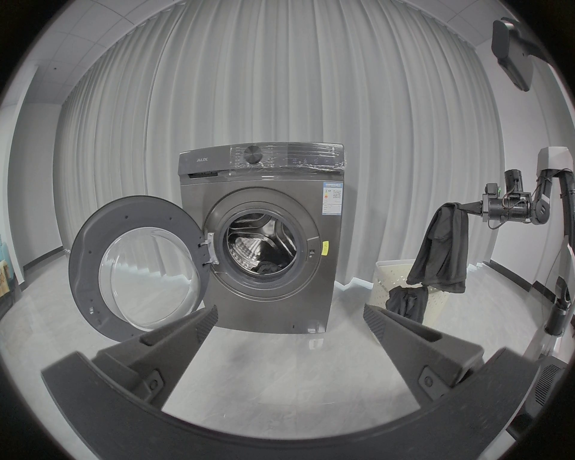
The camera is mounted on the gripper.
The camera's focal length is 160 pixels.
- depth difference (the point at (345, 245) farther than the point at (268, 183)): 516 mm
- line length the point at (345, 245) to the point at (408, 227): 476 mm
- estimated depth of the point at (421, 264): 380 mm
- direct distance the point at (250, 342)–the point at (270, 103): 1389 mm
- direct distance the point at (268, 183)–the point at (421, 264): 551 mm
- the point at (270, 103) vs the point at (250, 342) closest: The point at (250, 342)
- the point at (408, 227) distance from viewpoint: 910 mm
